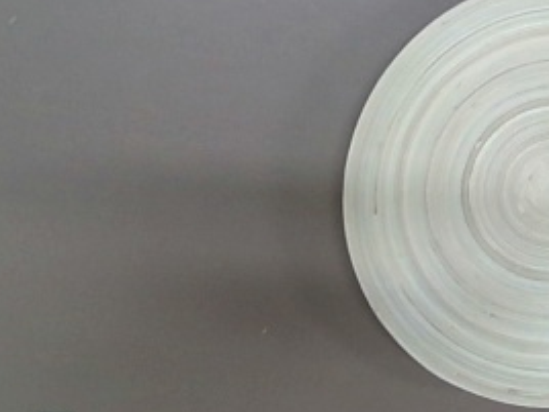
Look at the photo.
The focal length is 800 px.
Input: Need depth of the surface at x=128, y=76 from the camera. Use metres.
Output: 0.553
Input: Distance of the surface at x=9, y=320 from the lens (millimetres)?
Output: 601
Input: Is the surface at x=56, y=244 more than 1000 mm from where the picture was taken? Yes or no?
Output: No
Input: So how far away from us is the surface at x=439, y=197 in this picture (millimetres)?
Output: 545
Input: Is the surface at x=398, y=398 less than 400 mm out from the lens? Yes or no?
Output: No
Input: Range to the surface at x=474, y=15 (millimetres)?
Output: 496
